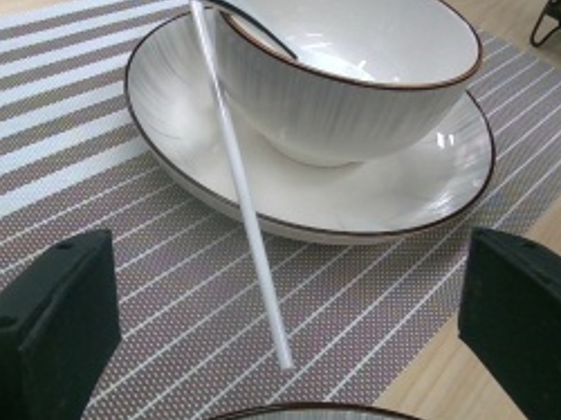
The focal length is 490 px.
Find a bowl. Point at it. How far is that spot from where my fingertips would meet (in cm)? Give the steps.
Where the fingertips would meet: at (284, 258), depth ≈ 11.4 cm
Bowl: at (342, 108), depth ≈ 17.8 cm
Forward = object depth − fingertip depth = 17.8 − 11.4 = 6.4 cm
Right of the fingertips ≈ 2.7 cm
Down from the fingertips ≈ -5.0 cm
Straight-line distance = √(forward² + right² + down²) = √(6.4² + 2.7² + (-5.0)²) = 8.6 cm
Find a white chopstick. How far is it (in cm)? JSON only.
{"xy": [250, 221], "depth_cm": 17.1}
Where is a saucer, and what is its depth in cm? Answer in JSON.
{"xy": [360, 203], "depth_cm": 22.7}
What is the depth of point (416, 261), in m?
0.221
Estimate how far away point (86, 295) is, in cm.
8.0
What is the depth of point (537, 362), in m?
0.077
